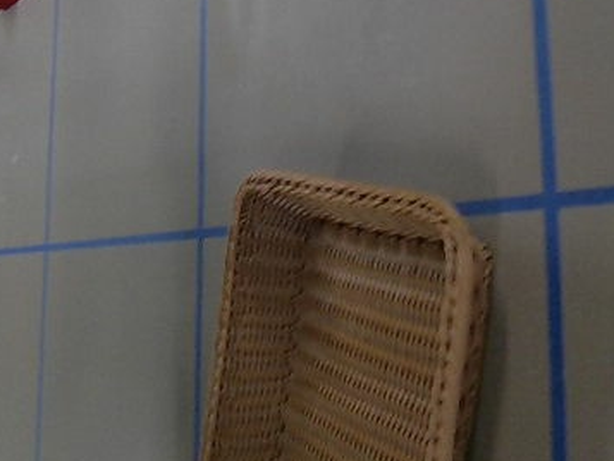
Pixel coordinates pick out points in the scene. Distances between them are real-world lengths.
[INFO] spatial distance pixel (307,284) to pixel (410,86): 17 centimeters
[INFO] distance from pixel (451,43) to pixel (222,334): 27 centimeters
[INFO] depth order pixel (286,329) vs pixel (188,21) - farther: Pixel (188,21)
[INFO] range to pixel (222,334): 61 centimeters
